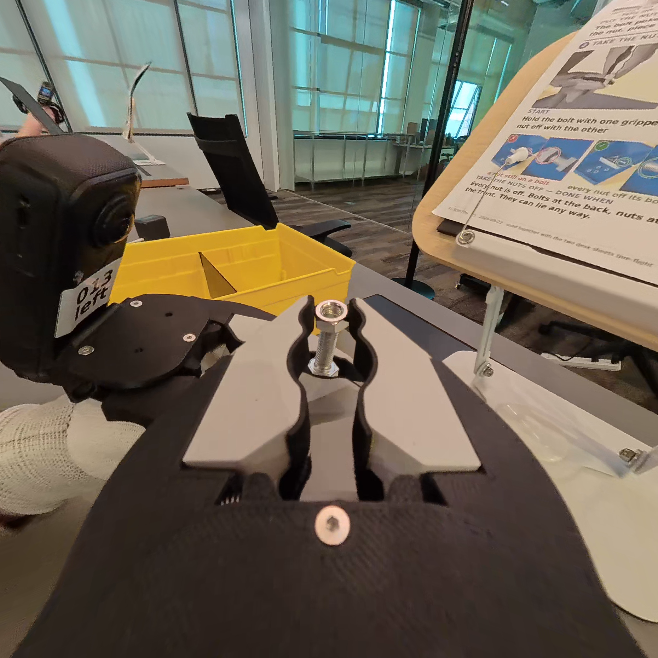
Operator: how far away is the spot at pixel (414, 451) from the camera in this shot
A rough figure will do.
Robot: 7 centimeters.
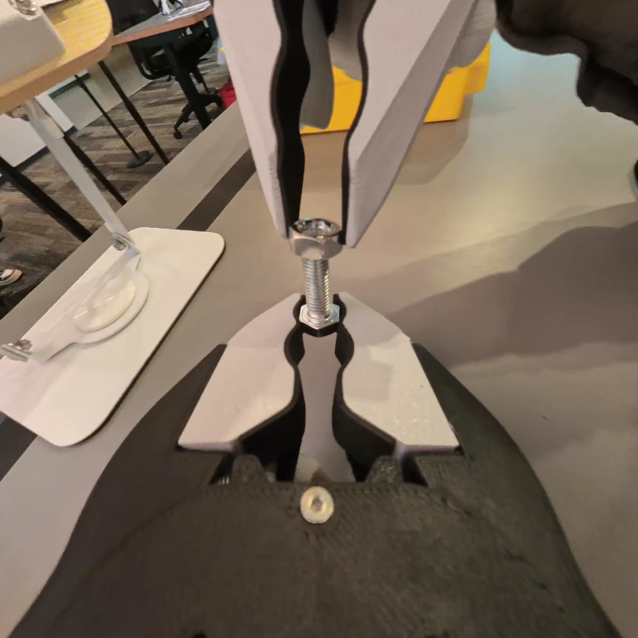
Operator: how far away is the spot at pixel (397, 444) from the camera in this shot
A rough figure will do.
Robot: 6 centimeters.
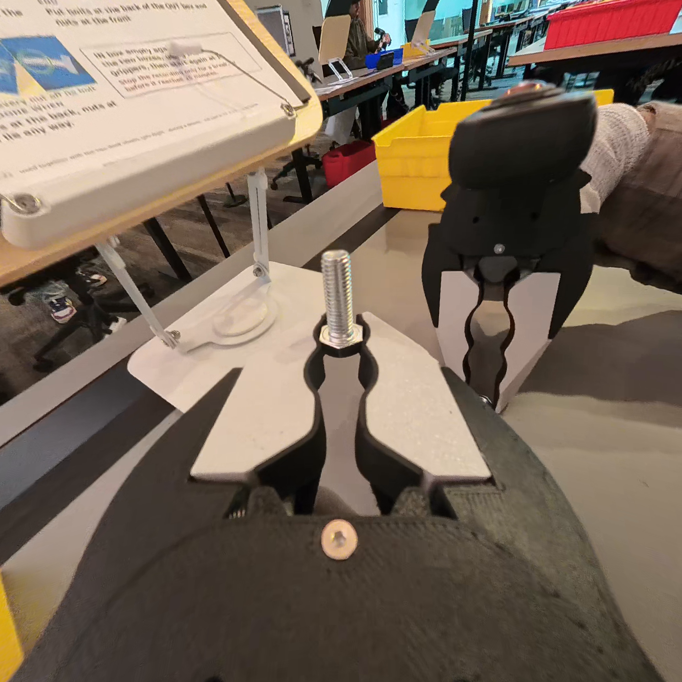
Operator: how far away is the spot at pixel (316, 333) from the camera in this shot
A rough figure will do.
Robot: 11 centimeters.
